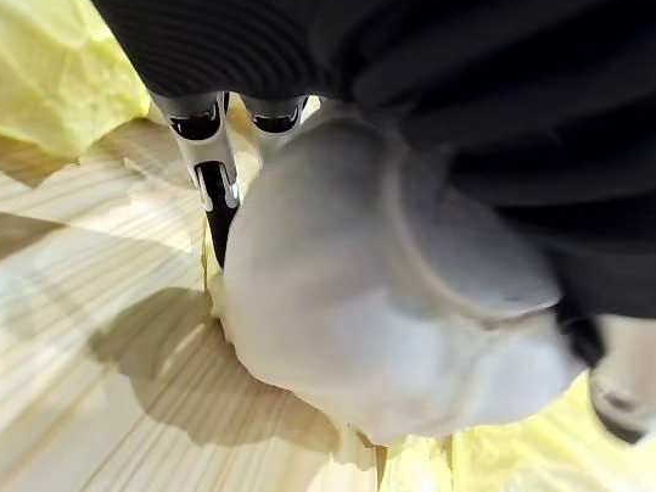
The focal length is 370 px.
measured depth of point x=363, y=3 (centimeters):
4.5
measured depth of point x=1, y=451 (centimeters):
11.7
measured depth of point x=590, y=171 (centimeters):
4.4
measured depth of point x=201, y=167 (centimeters):
13.4
